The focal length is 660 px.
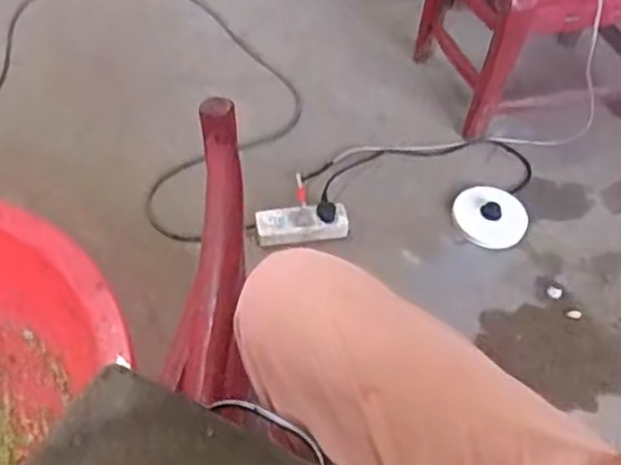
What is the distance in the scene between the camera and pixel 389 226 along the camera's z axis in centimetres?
109.3

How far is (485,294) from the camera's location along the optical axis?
1.026 meters

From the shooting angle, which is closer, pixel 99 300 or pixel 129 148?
pixel 99 300

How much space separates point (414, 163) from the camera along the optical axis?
1194mm

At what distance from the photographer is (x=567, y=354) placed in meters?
0.993

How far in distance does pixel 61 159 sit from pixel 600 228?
0.948m

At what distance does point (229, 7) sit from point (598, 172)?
0.817 m

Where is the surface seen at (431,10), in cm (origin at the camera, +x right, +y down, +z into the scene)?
(23.3, -42.7, 125.9)

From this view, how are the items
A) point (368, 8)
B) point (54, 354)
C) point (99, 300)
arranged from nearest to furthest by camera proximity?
point (99, 300), point (54, 354), point (368, 8)

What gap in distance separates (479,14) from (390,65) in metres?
0.224

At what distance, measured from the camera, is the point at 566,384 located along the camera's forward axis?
977mm

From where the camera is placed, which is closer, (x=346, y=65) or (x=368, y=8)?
(x=346, y=65)

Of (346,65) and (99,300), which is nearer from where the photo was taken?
(99,300)

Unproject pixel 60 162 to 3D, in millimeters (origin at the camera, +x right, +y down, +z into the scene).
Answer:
(-442, -124, 1158)

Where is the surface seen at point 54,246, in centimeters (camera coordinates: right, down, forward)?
(-33.4, 1.8, 85.4)

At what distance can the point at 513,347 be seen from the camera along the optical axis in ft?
3.294

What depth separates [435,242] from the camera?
3.578 ft

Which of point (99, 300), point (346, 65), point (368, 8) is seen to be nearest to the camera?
point (99, 300)

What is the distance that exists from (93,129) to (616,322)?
0.940 m

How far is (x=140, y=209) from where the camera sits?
1138 millimetres

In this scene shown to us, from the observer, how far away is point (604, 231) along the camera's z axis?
1.127 metres

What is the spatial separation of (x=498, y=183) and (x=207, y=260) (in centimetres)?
73.7

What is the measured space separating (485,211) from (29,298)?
729 millimetres
